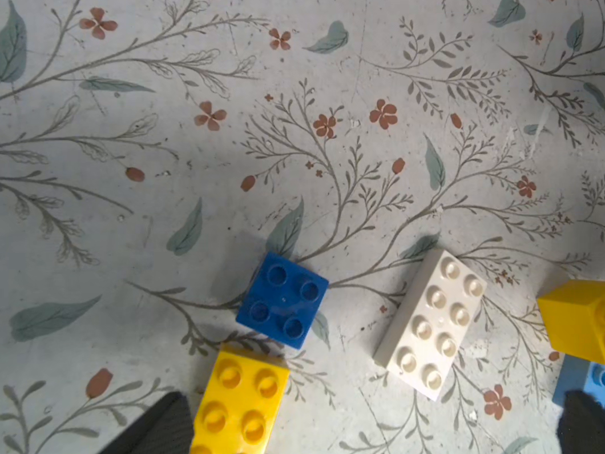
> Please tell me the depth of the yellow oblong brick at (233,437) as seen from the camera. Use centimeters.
17.6
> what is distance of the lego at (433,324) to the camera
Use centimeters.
19.0
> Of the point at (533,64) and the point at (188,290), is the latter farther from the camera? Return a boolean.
False
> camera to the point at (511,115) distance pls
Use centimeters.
22.7
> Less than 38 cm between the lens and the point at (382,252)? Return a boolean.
True
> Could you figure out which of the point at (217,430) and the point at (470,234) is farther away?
point at (470,234)
